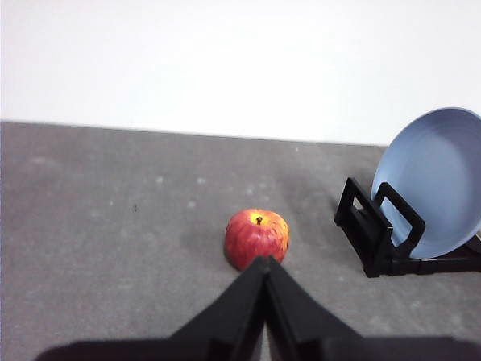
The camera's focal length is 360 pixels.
1. how much further does the gripper need to advance to be level with the apple
Reply in plain English.
The apple is 9.9 in ahead.
